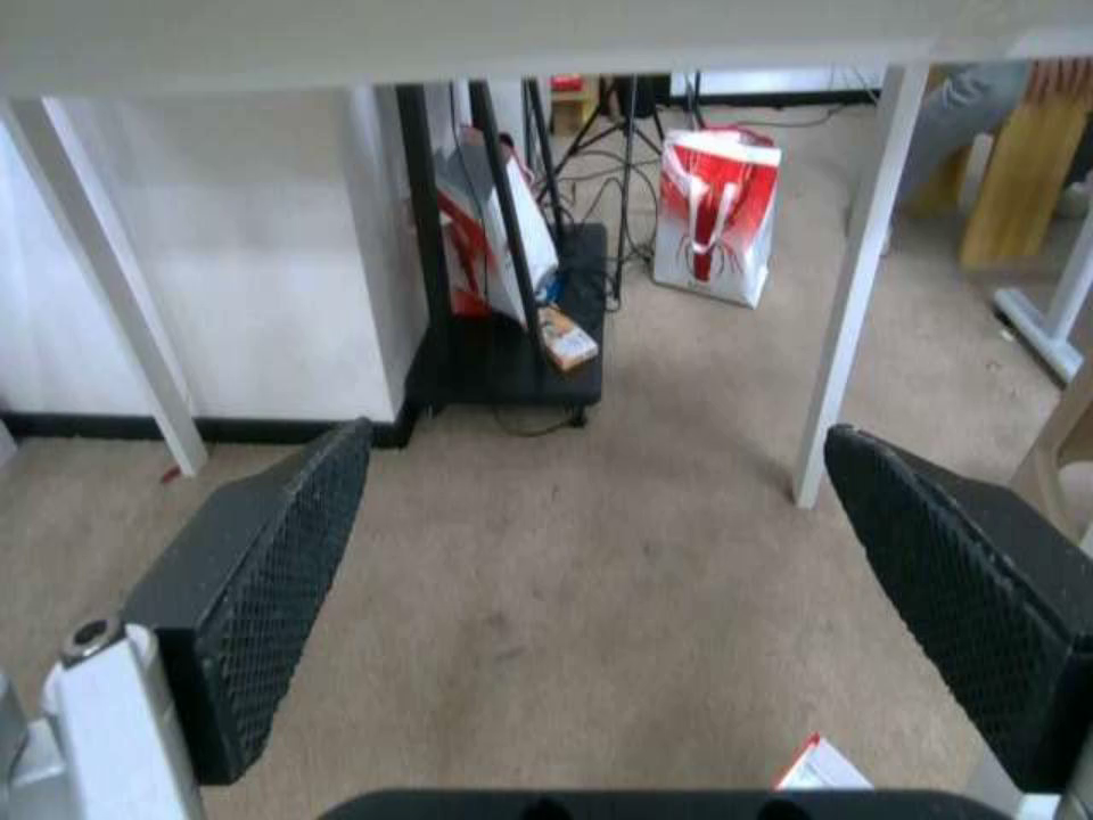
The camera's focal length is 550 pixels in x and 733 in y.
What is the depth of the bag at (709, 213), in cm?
136.3
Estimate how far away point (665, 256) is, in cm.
150.4
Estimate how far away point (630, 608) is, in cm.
87.3
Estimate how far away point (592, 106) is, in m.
2.415
